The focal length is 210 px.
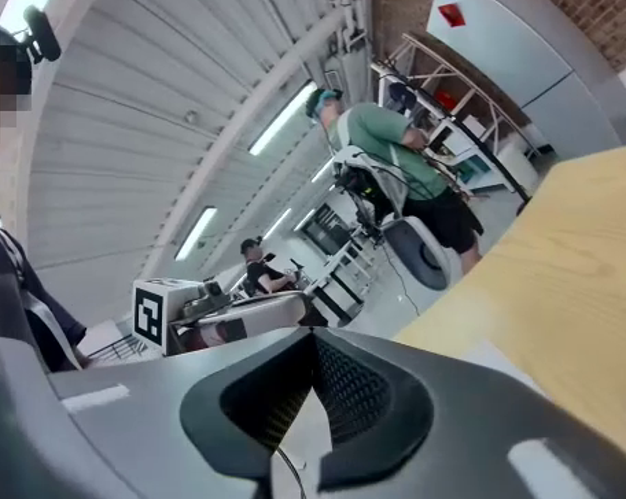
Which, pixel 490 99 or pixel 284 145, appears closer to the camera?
pixel 490 99

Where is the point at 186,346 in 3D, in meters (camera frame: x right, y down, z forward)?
(-0.124, 0.098, 0.182)

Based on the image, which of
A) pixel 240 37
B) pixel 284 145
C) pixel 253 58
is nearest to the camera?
pixel 240 37

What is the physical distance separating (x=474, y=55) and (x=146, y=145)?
271.7cm

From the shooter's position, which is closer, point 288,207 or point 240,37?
point 240,37

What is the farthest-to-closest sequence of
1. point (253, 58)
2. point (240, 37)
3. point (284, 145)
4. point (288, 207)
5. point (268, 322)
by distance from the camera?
point (288, 207) → point (284, 145) → point (253, 58) → point (240, 37) → point (268, 322)

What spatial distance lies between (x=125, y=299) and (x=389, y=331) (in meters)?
4.24

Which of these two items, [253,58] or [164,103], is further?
[253,58]

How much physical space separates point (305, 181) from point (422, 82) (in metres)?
3.03

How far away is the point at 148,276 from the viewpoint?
2.94 meters

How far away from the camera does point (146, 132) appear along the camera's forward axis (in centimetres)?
139.8

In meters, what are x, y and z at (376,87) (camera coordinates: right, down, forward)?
(1.144, -2.842, 2.933)

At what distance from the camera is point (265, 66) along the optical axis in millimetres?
1734

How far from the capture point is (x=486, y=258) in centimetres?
35.4

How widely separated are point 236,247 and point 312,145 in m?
2.75

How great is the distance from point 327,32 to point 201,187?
7.936 feet

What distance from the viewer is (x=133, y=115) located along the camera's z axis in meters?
1.18

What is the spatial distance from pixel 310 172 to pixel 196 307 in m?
4.43

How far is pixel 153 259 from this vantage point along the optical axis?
2.82 metres

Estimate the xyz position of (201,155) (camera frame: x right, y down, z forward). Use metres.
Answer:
(-1.361, -1.106, 2.174)

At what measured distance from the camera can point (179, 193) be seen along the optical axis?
240.0 cm

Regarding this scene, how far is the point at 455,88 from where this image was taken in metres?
1.63

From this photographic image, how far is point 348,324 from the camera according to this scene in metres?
2.92
